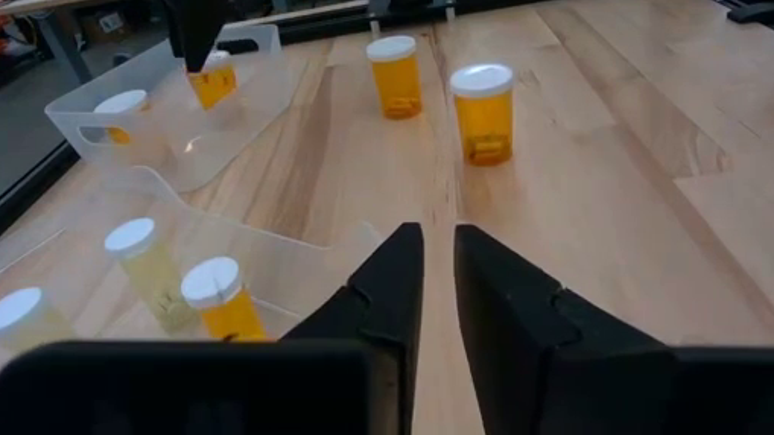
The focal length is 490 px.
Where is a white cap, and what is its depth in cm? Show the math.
Location: (482, 79)
Opposite edges: (450, 81), (513, 81)
Size in the image = 513 - 450 = 63 px
Physical size: about 4.4 cm
Distance = focal length * physical size / size in the image = 490 * 4.4 / 63 = 34.2 cm
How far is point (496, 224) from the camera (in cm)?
32.1
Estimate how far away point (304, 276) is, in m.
0.309
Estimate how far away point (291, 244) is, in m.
0.337
